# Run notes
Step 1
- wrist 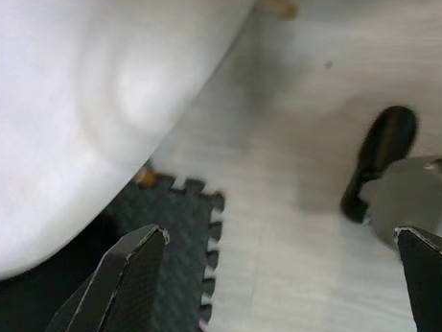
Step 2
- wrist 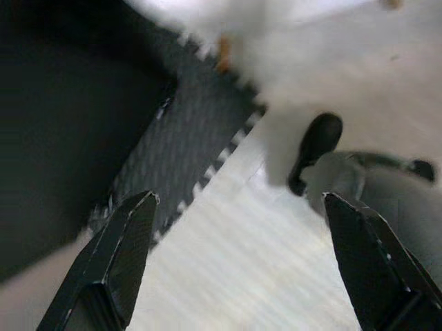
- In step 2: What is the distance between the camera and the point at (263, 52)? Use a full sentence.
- From the lens, the point at (263, 52) is about 615mm away.
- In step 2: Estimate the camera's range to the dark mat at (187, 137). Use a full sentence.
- The camera depth at the dark mat at (187, 137) is 627mm.
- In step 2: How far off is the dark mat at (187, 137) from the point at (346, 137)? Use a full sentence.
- As the crow flies, the point at (346, 137) to the dark mat at (187, 137) is 342mm.
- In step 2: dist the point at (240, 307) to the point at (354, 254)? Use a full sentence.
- From the point at (240, 307) to the point at (354, 254) it is 683mm.
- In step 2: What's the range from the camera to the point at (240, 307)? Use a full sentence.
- From the look of it, the point at (240, 307) is 688mm from the camera.
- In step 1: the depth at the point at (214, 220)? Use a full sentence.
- The point at (214, 220) appears at a camera distance of 658mm.
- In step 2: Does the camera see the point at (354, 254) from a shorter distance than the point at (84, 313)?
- No.
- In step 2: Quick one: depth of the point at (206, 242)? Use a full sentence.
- The point at (206, 242) has a depth from the camera of 686mm.
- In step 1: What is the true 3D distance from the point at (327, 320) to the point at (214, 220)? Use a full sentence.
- The straight-line distance between the point at (327, 320) and the point at (214, 220) is 253mm.
